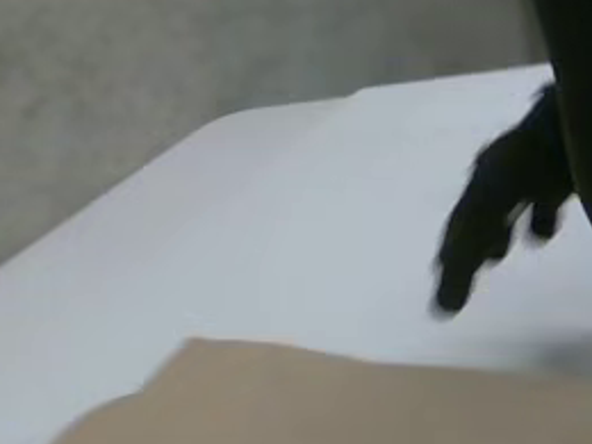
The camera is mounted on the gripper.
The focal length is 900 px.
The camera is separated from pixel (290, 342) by 486 millimeters.
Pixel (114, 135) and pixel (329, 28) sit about 411 millimeters from each other.
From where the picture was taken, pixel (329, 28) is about 1175 millimeters away.
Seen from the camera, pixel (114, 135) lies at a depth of 871 millimeters.
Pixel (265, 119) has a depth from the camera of 914 millimeters.
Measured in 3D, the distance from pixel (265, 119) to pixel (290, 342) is 461 millimeters.
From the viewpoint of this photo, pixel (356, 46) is 1231 millimeters away.
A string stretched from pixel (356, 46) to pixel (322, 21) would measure 84 millimeters.
